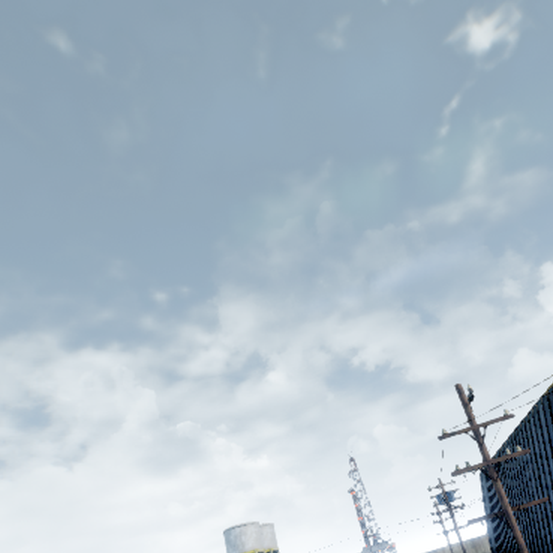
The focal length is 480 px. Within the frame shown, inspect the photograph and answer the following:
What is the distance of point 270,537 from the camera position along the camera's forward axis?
55.5 meters

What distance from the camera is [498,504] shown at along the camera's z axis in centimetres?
4427

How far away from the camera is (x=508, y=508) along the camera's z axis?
11659 mm

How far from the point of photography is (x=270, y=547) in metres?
54.6

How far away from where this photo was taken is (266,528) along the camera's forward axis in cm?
5589

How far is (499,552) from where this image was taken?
151 ft

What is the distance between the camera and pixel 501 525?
43998 mm

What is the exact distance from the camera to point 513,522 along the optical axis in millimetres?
11453

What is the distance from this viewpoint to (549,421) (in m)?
25.5
